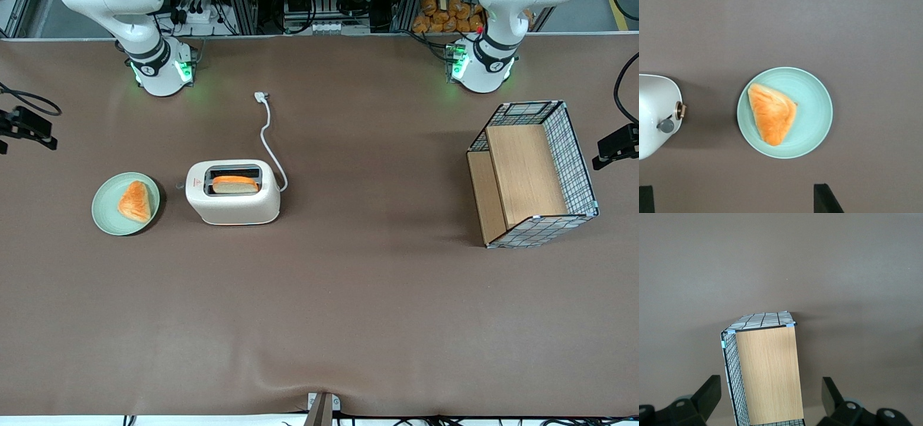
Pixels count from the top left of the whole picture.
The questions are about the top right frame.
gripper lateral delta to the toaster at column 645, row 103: left by 17 cm
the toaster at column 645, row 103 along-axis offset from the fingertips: 29 cm
